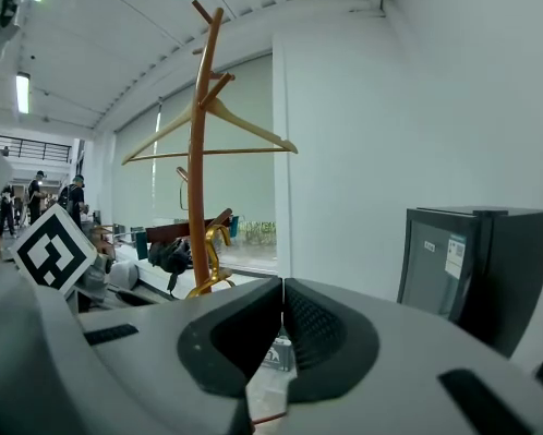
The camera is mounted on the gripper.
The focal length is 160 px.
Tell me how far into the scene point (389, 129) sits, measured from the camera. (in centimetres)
75.4 centimetres

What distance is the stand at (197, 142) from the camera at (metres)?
0.316 metres

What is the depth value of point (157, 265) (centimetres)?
163.1 centimetres

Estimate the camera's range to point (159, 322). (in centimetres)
5.8 centimetres

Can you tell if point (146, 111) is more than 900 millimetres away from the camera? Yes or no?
yes

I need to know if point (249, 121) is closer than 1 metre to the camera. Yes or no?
no

